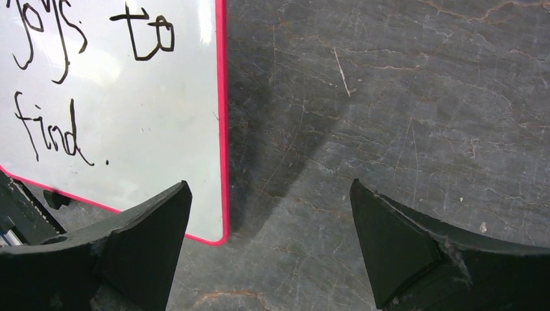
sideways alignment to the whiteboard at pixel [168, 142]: 9.5 centimetres left
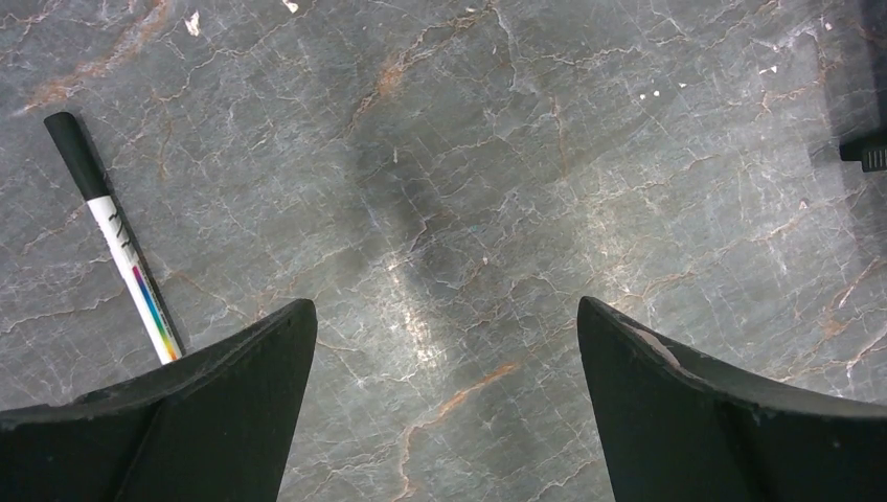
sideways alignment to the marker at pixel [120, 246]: 16.5 centimetres left
